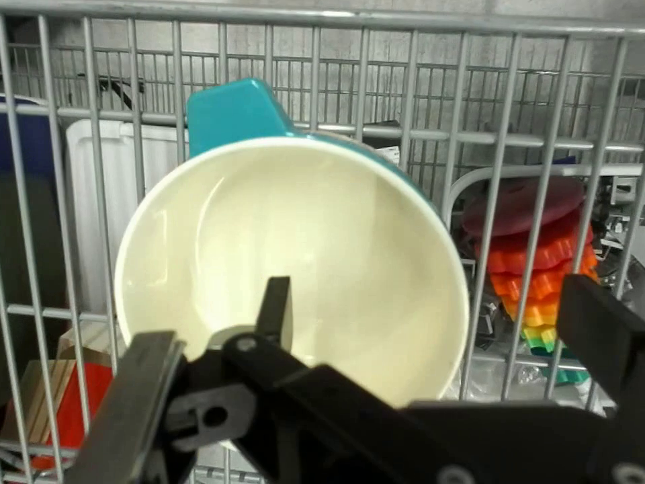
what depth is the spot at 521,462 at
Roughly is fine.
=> Approximately 8 cm.
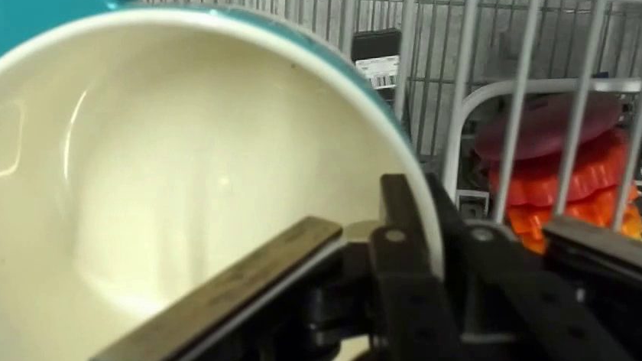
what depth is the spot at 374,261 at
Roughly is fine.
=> Approximately 12 cm.
